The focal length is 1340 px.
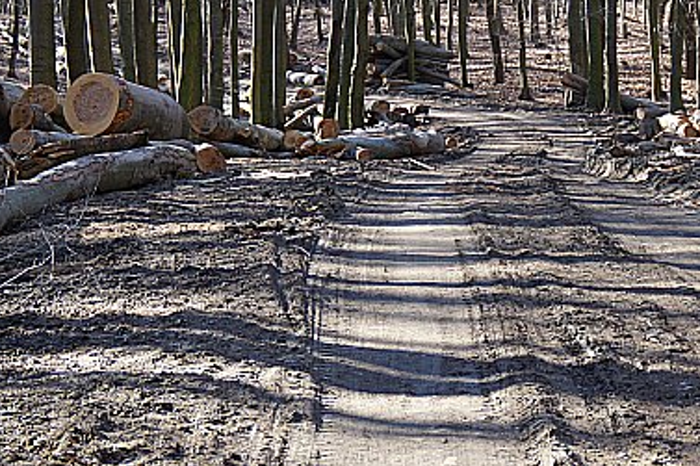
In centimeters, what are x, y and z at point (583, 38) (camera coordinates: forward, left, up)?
(3746, -659, 550)

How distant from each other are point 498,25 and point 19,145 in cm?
3110

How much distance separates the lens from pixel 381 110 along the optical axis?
97.1 ft

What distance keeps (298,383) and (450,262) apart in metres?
3.52

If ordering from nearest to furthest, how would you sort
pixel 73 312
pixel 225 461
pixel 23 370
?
pixel 225 461
pixel 23 370
pixel 73 312

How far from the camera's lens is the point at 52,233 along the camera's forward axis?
11580 millimetres

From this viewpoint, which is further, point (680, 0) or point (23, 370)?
point (680, 0)

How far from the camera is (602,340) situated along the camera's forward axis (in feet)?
23.0

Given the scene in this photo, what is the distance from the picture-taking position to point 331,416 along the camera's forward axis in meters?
5.86

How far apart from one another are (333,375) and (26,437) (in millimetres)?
1591

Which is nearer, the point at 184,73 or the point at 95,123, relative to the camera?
the point at 95,123

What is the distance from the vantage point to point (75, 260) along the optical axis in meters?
10.1

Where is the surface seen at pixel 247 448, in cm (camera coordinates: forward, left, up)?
(541, 40, -86)

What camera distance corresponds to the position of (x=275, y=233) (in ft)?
37.1

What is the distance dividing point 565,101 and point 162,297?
30.7 meters

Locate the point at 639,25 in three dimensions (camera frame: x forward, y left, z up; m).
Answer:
(58.07, -12.69, 9.13)

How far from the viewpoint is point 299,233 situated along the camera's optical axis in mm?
11315

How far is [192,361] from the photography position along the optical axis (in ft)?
22.4

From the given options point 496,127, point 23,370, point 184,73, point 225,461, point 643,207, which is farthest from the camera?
point 496,127

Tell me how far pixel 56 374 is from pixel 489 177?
10744mm

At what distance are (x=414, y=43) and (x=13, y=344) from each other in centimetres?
3530

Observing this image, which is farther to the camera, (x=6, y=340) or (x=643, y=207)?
(x=643, y=207)

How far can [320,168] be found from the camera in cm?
1836
